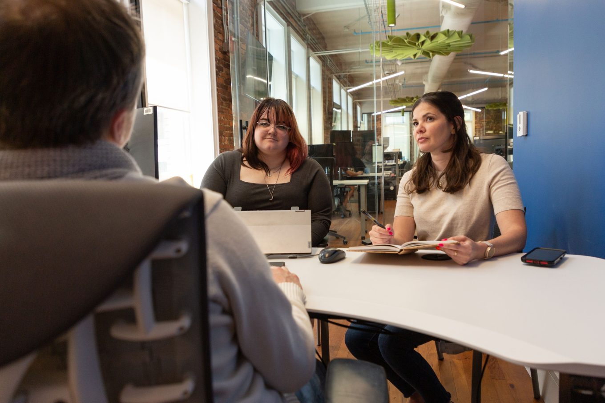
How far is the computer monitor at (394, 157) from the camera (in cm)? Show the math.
Edge pixels: (383, 157), (402, 156)
Physical size ~ 30.5 cm
Apparent size = sqrt((402 - 383)**2 + (157 - 156)**2) = 19 px
Focal length ~ 430 px
Depth = focal length * physical size / apparent size = 430 * 30.5 / 19 = 690.3 cm
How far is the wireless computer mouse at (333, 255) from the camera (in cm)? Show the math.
Edge pixels: (318, 256), (345, 254)
Physical size ~ 9.9 cm
Apparent size = sqrt((345 - 318)**2 + (256 - 254)**2) = 27 px
Depth = focal length * physical size / apparent size = 430 * 9.9 / 27 = 157.7 cm
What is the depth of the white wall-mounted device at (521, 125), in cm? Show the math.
Edge pixels: (522, 111), (522, 136)
Physical size ~ 15.5 cm
Apparent size = 136 - 111 = 25 px
Depth = focal length * physical size / apparent size = 430 * 15.5 / 25 = 266.6 cm
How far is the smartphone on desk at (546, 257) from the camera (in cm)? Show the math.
Edge pixels: (523, 255), (562, 259)
Physical size ~ 12.7 cm
Apparent size = sqrt((562 - 523)**2 + (259 - 255)**2) = 39 px
Depth = focal length * physical size / apparent size = 430 * 12.7 / 39 = 140.0 cm
